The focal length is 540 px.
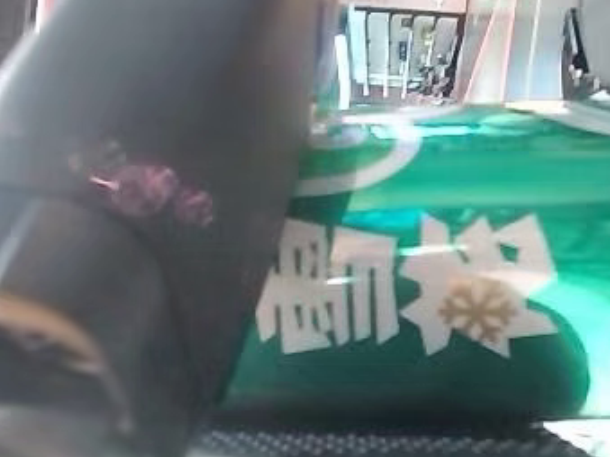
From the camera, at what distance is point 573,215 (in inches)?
2.90

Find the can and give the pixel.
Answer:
[501,303]

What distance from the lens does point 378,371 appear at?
0.243 ft

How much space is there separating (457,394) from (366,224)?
2.8 cm

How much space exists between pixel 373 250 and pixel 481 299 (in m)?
0.016

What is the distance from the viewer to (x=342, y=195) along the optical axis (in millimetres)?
73

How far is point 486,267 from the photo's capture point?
0.243 feet

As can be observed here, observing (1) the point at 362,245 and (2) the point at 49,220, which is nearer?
(2) the point at 49,220

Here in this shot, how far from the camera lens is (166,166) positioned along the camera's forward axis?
52 mm

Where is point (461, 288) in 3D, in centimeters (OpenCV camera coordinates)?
(2.1, 0.8, 7.3)

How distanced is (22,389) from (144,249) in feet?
0.054

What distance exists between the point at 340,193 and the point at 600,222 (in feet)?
0.116

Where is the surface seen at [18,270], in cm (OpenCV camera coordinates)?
(-2.4, 0.4, 4.6)

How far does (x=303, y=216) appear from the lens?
0.072 m

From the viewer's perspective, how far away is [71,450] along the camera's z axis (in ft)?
0.159

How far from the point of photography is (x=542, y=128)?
0.080 m

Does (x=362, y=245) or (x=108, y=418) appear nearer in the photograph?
(x=108, y=418)
